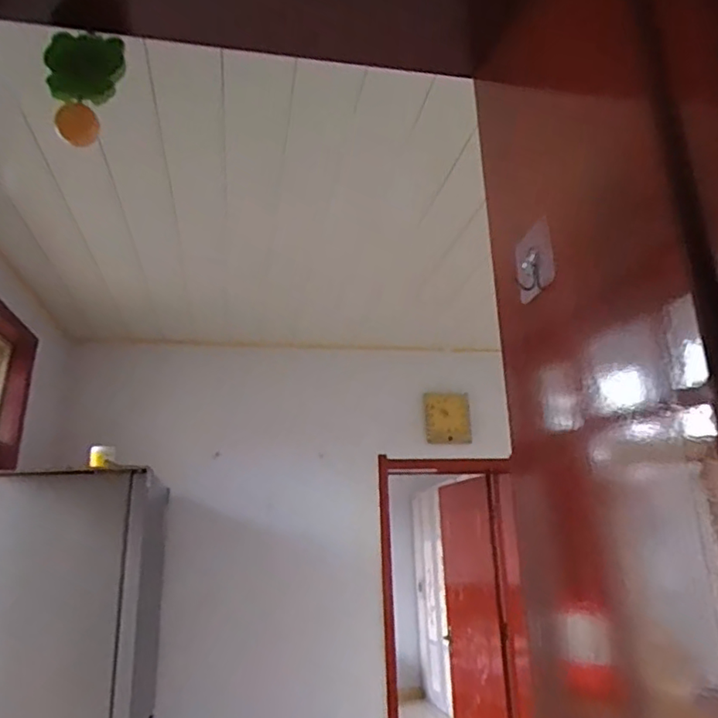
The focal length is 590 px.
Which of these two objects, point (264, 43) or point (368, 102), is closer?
point (264, 43)

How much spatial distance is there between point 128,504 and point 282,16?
173.7cm

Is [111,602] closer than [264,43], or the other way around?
[264,43]

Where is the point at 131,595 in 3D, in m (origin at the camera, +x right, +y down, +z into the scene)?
(-0.779, 0.808, 1.999)

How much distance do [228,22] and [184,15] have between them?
0.403ft

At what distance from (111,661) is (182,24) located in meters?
1.975

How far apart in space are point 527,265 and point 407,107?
150.8cm

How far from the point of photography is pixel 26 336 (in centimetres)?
229.9

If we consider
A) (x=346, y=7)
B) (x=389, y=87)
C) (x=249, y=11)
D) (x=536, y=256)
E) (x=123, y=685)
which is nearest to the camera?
(x=536, y=256)

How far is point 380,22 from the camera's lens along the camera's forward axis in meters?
0.988

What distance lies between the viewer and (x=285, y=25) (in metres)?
0.880

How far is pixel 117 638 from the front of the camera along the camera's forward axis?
194.5cm

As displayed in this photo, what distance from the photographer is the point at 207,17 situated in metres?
0.732

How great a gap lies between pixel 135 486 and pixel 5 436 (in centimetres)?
65.6

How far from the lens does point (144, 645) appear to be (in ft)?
6.793

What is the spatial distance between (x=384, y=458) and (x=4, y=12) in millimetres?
2574

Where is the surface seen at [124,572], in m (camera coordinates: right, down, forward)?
(-0.799, 0.730, 1.997)

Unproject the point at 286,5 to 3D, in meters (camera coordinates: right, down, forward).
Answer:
(-0.107, -0.522, 0.863)

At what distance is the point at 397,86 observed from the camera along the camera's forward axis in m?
1.726

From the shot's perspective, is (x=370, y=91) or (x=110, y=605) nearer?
(x=370, y=91)

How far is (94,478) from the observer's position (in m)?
2.077

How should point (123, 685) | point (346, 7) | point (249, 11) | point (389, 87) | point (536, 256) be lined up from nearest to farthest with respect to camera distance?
point (536, 256), point (249, 11), point (346, 7), point (389, 87), point (123, 685)

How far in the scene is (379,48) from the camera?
1011 millimetres
